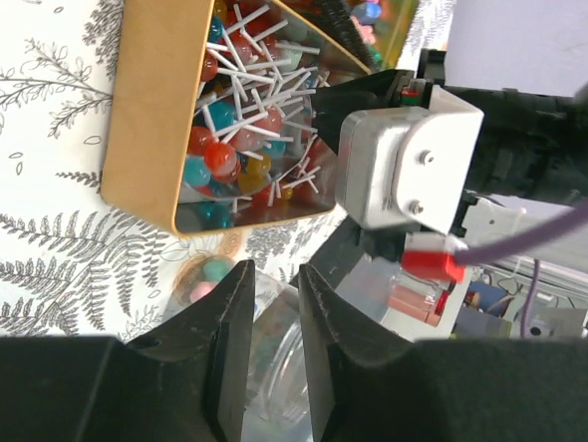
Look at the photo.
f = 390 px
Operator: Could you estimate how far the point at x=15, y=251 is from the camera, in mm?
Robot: 161 mm.
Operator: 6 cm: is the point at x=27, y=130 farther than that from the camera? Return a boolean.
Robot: True
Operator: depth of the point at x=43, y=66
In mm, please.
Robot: 148 mm.
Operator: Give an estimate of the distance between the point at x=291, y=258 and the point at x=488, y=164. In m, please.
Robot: 0.242 m.
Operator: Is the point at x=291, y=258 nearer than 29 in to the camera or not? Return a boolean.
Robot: True
